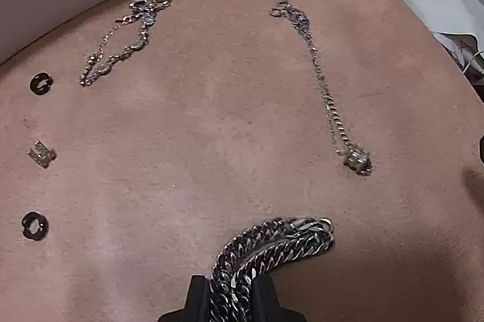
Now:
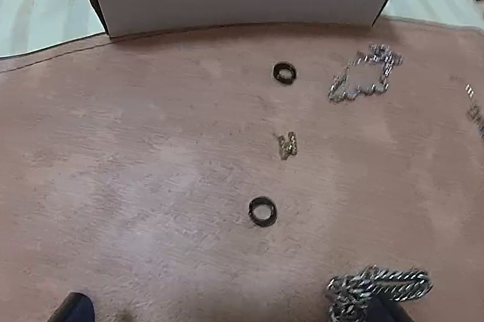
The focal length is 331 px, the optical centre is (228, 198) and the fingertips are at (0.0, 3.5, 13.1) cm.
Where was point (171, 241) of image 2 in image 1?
out of view
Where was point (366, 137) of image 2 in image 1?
[126, 105]
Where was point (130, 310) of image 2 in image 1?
out of view
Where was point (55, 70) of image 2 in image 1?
out of view
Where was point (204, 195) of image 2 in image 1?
out of view
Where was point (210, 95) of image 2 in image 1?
out of view
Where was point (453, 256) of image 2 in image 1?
[275, 195]
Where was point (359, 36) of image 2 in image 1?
[120, 3]
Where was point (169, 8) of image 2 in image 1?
out of view
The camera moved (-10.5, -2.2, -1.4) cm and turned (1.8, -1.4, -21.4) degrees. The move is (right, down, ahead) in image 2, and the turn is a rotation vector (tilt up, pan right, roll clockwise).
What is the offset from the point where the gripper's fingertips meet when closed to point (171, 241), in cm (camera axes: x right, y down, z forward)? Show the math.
Same point in image 1: out of view, so can't triangulate
Estimated depth ≈ 15.1 cm
Right of the camera = (x - centre x) × depth / focal length = (171 - 228) × 15.1 / 331 = -2.6 cm
Down from the camera = (y - centre y) × depth / focal length = (241 - 198) × 15.1 / 331 = 2.0 cm
Offset = (right, down, depth) - fingertips = (-2.6, 2.0, 15.1) - (0.0, 3.5, 13.1) = (-2.6, -1.5, 2.0) cm
Is that point where the fingertips would close? no
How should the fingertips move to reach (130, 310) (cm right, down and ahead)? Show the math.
Same point in image 1: out of view, so can't triangulate
Estimated depth ≈ 14.1 cm
Right of the camera ≈ -4.5 cm
Down from the camera ≈ 5.1 cm
Offset = (right, down, depth) - fingertips = (-4.5, 5.1, 14.1) - (0.0, 3.5, 13.1) = (-4.5, 1.6, 1.0) cm
Is that point where the fingertips would close? no
